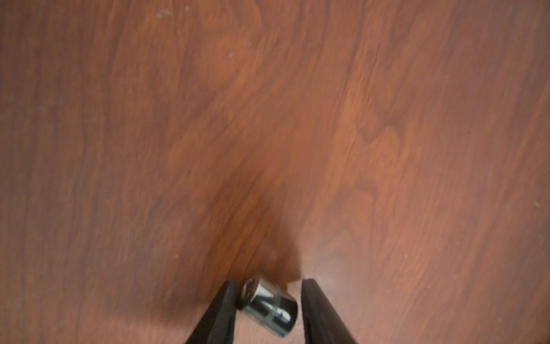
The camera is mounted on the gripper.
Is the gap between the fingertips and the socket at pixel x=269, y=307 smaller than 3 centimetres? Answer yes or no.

Yes

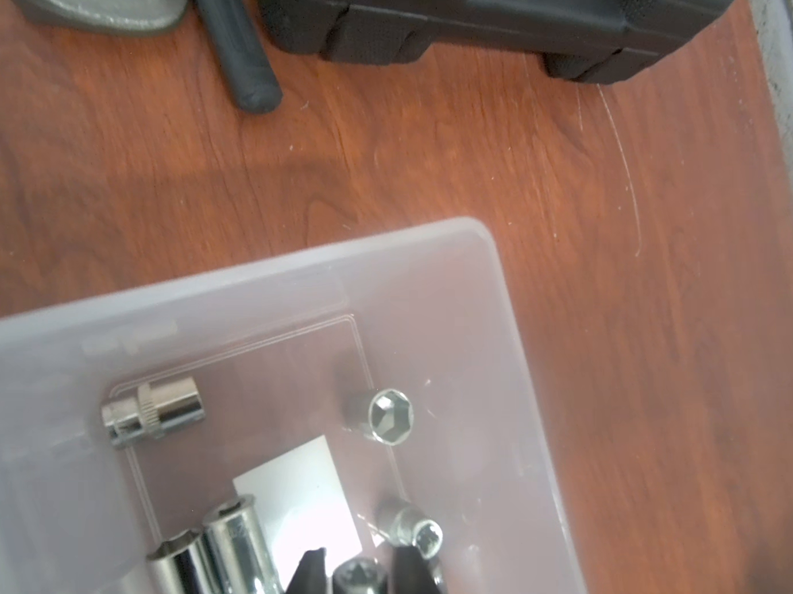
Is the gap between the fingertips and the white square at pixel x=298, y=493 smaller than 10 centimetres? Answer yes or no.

Yes

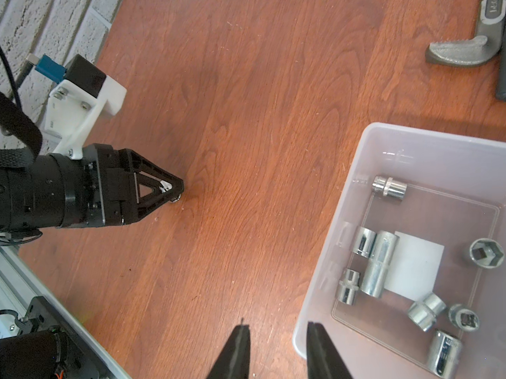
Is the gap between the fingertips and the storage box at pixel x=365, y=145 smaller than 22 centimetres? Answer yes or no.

Yes

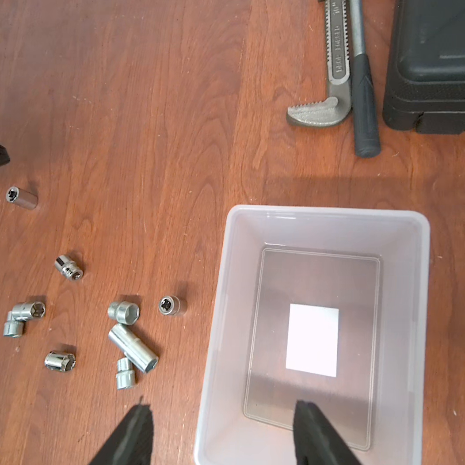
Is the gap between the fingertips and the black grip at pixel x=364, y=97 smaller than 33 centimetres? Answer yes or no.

Yes

